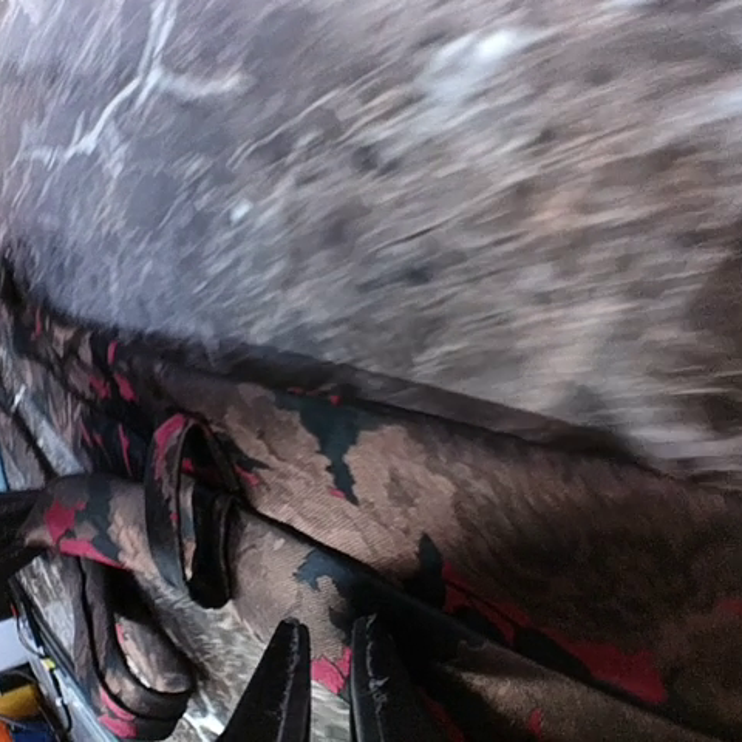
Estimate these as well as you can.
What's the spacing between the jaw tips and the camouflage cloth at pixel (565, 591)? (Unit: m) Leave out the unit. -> 0.049
